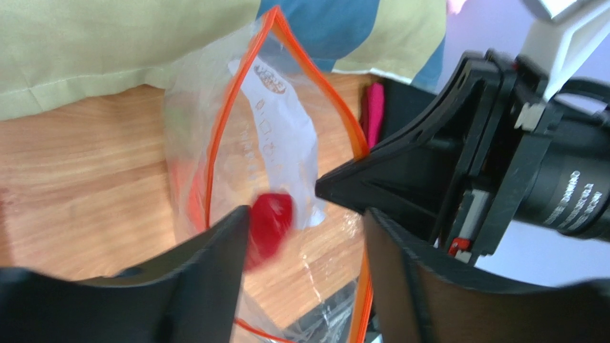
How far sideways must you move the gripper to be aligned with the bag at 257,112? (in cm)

Left: 3.6cm.

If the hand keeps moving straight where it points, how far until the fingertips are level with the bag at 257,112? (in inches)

Around 3.5in.

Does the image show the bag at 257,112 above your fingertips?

Yes.

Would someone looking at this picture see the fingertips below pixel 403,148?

Yes.

